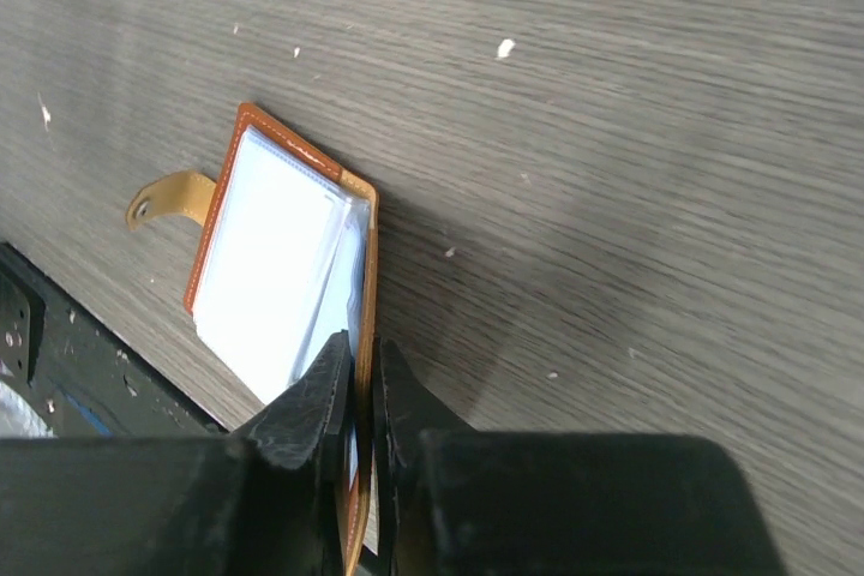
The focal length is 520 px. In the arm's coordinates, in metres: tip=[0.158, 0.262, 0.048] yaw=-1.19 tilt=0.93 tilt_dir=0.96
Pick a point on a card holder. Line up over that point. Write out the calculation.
Card holder: pixel (186, 195)
Where the gripper would land: (425, 326)
Error right in the picture ≈ -0.117 m
Error up in the picture ≈ 0.046 m
Picture right, in the arm's axes = (cos(yaw), sin(yaw)) = (cos(-1.19), sin(-1.19)) = (0.372, -0.928)
Picture up, in the arm's axes = (-sin(yaw), cos(yaw)) = (0.928, 0.372)
Move = error right × picture right + error up × picture up = -0.117 × (0.372, -0.928) + 0.046 × (0.928, 0.372) = (-0.001, 0.126) m
New position = tip + move = (0.158, 0.262) + (-0.001, 0.126) = (0.157, 0.388) m
Distance to move = √((-0.001)² + 0.126²) = 0.126 m
Already lined up (within 0.02 m)? 0.126 ≥ 0.02, so no
